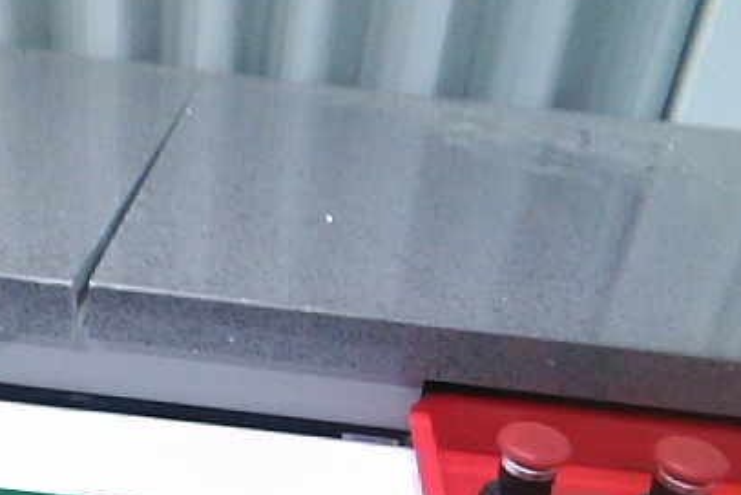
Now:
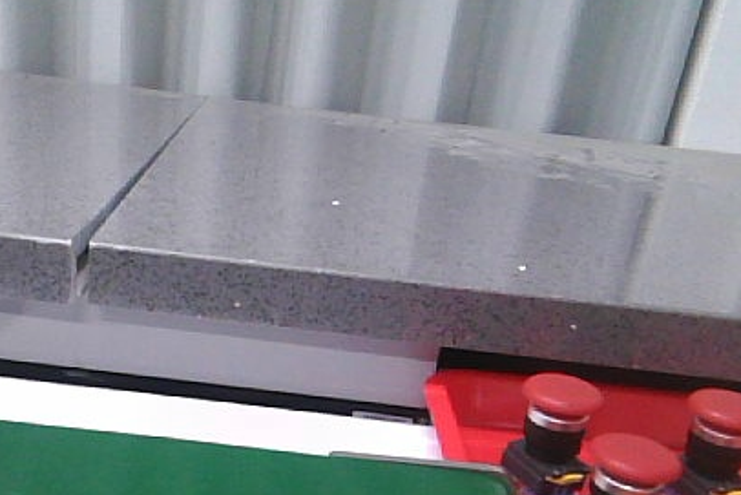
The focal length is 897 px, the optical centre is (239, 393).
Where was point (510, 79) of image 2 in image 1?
[509, 55]
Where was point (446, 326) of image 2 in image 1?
[430, 361]
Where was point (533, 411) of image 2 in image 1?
[507, 461]
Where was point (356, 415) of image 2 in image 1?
[345, 437]
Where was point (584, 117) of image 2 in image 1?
[586, 85]
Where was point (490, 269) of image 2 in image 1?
[474, 301]
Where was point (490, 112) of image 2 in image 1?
[490, 81]
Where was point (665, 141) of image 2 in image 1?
[665, 113]
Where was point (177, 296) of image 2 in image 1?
[174, 332]
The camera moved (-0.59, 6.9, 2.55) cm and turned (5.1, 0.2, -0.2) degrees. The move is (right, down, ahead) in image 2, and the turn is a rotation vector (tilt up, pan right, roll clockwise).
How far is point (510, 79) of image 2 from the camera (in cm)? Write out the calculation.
Same point in image 1: (509, 55)
Lens distortion: small
Without the rotation = (509, 55) rotated by (-5.1, -0.2, 0.2) degrees = (499, 145)
Shift in y = 145 - 79 = 66 px
Pixels from centre = 145 - 393 = -248 px
Depth = (focal length × move down - pixels from centre × move ahead) / shift = (897 × 6.9 - (-248) × 2.55) / 66 = (6189.3 - (-632.4)) / 66 = 6821.7 / 66 = 103.4 cm
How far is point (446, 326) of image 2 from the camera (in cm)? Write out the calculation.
Same point in image 1: (430, 361)
Lens distortion: small
Without the rotation = (430, 361) rotated by (-5.1, -0.2, 0.2) degrees = (427, 442)
Shift in y = 442 - 326 = 116 px
Pixels from centre = 442 - 393 = 49 px
Depth = (focal length × move down - pixels from centre × move ahead) / shift = (897 × 6.9 - 49 × 2.55) / 116 = (6189.3 - 124.95) / 116 = 6064.35 / 116 = 52.3 cm
